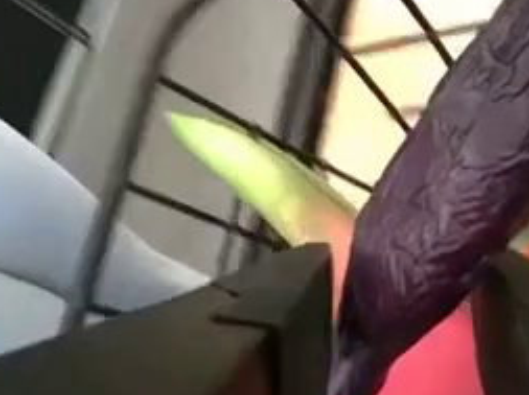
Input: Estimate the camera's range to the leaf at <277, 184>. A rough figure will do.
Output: 16 cm.
